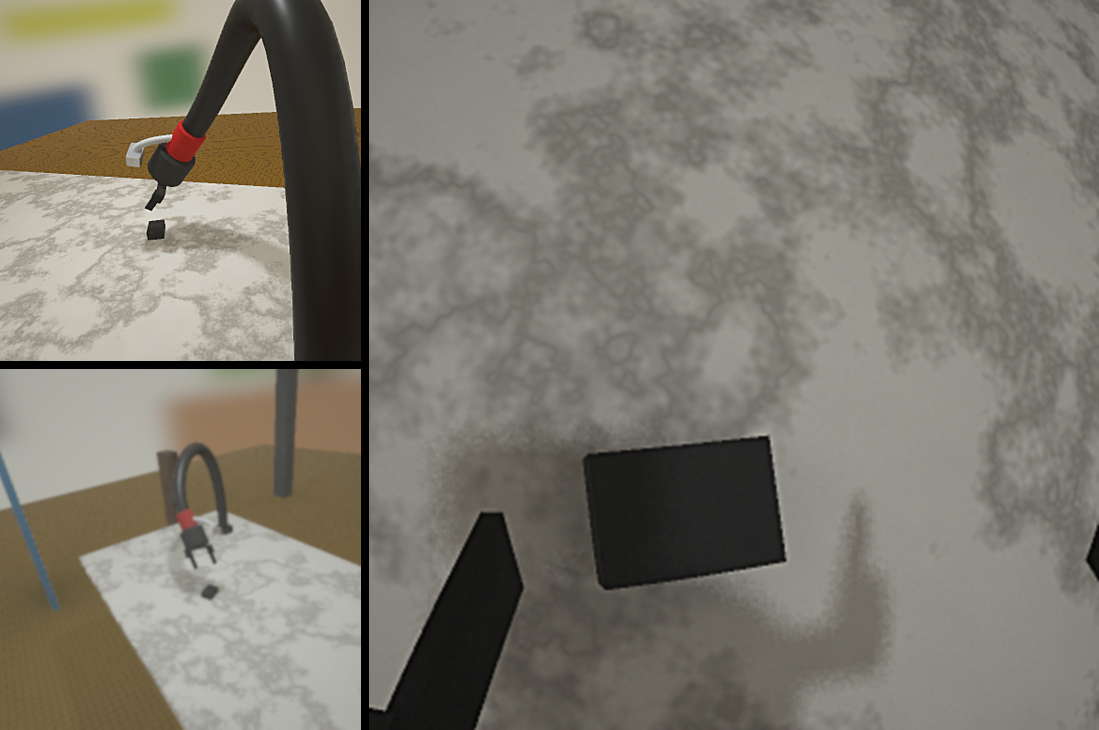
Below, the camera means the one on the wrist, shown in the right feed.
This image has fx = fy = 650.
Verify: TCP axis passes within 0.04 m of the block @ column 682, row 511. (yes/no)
no

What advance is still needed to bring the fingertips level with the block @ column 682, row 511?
0.07 m

